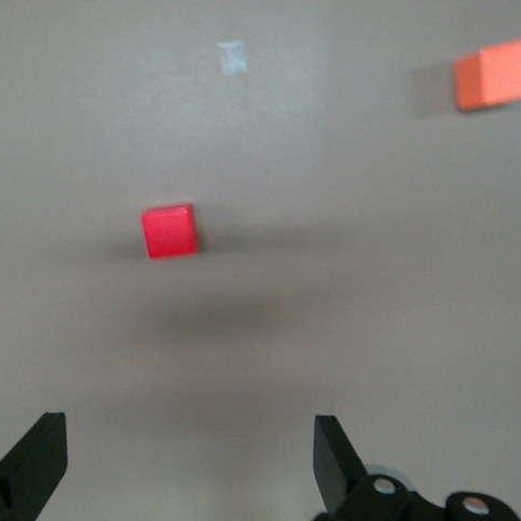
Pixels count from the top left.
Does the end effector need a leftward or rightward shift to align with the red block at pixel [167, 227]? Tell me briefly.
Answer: Left for the red block at pixel [167, 227].
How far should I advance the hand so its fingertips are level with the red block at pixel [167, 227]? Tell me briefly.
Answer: About 27.5 cm, forward only.
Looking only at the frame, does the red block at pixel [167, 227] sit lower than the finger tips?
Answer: No.
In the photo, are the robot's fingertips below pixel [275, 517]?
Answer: No.
